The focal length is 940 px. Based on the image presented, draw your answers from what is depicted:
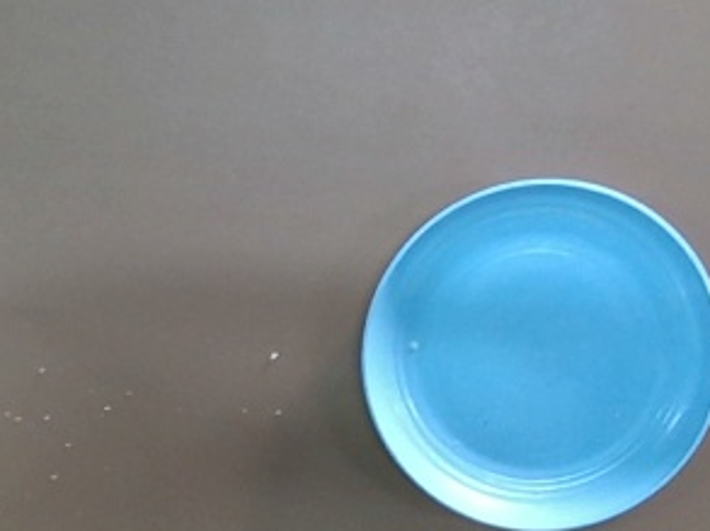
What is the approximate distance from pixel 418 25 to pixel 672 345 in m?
0.225

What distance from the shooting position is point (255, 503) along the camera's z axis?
21.80 inches

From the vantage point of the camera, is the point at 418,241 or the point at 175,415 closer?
the point at 418,241

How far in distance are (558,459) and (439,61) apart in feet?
0.769

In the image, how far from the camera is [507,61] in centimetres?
51.5

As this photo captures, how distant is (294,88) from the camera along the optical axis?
521 millimetres

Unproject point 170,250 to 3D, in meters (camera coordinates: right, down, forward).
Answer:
(-0.104, -0.008, 0.536)

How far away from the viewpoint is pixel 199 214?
20.96 inches

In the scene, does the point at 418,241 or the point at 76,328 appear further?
the point at 76,328

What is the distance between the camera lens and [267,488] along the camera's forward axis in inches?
21.74

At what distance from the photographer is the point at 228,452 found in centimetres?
55.0

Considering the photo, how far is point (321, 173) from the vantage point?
0.527m

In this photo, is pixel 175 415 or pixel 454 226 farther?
pixel 175 415

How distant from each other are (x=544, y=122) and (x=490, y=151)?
0.109 feet

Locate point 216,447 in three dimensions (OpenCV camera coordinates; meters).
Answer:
(-0.081, 0.107, 0.550)

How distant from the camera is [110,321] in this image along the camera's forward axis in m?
0.542

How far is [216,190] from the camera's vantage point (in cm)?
53.0

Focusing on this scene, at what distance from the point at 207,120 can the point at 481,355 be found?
201mm

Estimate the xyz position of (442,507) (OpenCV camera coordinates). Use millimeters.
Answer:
(52, 144, 549)

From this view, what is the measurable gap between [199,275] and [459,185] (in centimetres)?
15.5

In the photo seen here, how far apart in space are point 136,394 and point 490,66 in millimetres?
274
